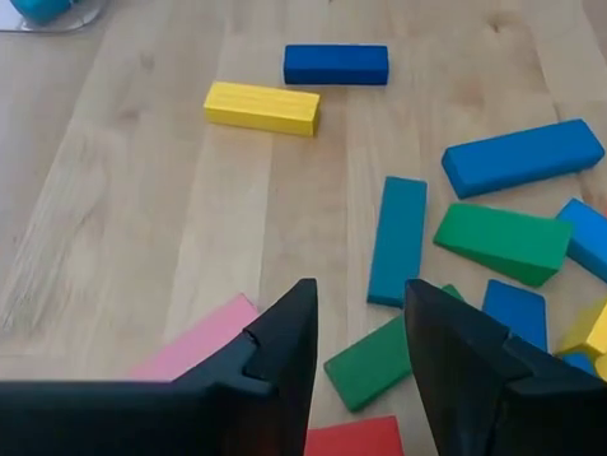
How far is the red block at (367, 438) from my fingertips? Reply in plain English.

My estimate: 3.4 inches.

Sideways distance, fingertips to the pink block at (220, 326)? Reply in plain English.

For the pink block at (220, 326): 2.3 inches left.

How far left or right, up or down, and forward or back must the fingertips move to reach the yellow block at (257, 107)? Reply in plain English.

Travel 2.0 inches left, 1.6 inches up and 6.9 inches forward.

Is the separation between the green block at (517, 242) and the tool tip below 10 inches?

Yes.

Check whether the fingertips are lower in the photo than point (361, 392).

No.

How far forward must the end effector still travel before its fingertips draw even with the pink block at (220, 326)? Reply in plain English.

Close to 2.9 inches.

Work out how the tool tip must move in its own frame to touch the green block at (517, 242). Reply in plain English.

Measured from the fingertips in the gripper's frame, the green block at (517, 242) lies 3.5 inches right, 0.8 inches down and 4.0 inches forward.

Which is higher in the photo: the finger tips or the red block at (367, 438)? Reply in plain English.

The finger tips are higher in the photo.

